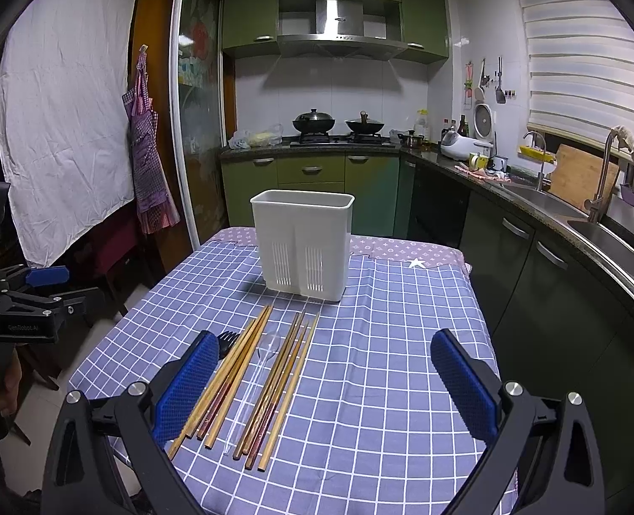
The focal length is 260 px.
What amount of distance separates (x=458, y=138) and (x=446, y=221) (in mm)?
579

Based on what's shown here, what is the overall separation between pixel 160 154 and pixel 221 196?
69.7 centimetres

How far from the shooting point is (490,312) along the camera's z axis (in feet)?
2.70

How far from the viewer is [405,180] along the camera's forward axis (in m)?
1.66

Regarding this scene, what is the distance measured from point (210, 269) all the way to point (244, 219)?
4.891ft

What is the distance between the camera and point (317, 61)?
1.76 m

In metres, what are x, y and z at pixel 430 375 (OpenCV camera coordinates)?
(0.140, 0.146, 0.277)

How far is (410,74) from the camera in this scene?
1817 millimetres

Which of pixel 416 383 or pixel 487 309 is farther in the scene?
pixel 487 309

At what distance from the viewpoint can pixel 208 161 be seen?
1511 millimetres

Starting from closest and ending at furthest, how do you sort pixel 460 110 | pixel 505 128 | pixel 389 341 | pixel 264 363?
1. pixel 264 363
2. pixel 389 341
3. pixel 505 128
4. pixel 460 110

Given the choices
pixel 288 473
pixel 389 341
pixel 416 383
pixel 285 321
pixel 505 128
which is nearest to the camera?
pixel 288 473

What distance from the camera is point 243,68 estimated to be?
5.758ft

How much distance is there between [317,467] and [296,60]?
8.015ft

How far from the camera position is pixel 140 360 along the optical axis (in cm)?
29.3

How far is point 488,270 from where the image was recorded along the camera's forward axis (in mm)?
843

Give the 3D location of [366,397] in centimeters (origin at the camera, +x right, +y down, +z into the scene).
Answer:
(5.6, 15.8, 26.0)

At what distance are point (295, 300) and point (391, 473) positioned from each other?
0.30m

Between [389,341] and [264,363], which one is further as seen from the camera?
[389,341]

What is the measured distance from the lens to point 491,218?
80.0cm

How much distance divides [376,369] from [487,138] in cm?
167.6

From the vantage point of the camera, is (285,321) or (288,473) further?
(285,321)

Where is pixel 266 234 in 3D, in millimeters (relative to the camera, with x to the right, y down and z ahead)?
(-76, -35, 383)
